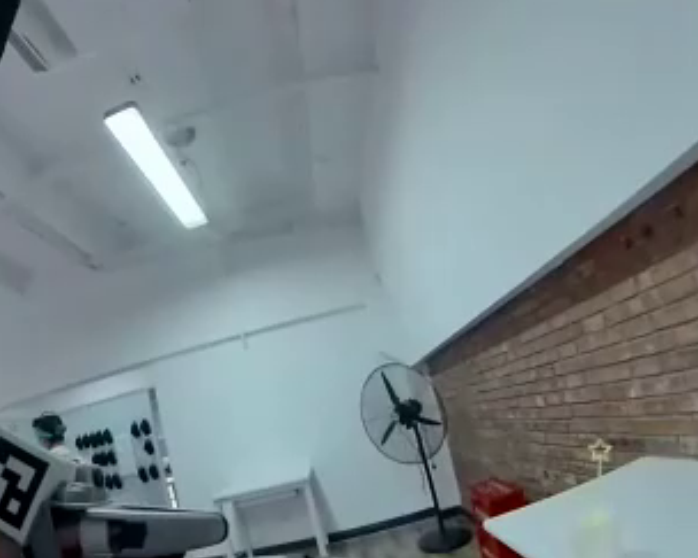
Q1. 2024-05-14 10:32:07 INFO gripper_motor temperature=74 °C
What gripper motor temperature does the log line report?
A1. The log line reports a gripper motor temperature of 74 °C.

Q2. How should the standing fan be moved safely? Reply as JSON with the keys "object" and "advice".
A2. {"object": "standing fan", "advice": "Switch it off and let the blades stop, then hold it by the pole and keep it upright, staying clear of the cage."}

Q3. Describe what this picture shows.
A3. A tilted view of a room with white upper walls, a brick lower wall on the right, a black standing fan, white tables, red crates and a long ceiling light.

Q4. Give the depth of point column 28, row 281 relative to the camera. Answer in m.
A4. Approx. 3.27 meters

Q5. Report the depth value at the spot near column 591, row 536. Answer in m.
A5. Approx. 0.40 meters

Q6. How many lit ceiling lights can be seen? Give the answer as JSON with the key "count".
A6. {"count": 1}

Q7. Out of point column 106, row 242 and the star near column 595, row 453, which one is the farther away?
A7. Point column 106, row 242

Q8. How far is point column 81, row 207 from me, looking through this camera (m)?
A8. Approx. 2.60 meters

